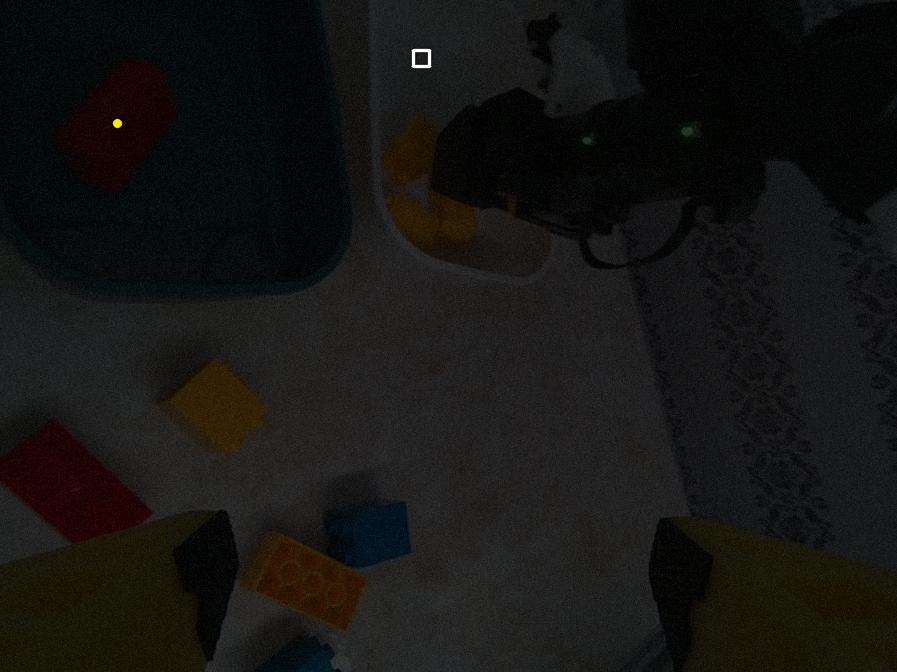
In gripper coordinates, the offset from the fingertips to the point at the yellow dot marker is 0.162 m left, 0.050 m up and 0.220 m forward.
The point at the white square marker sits 0.449 m from the gripper's fingertips.
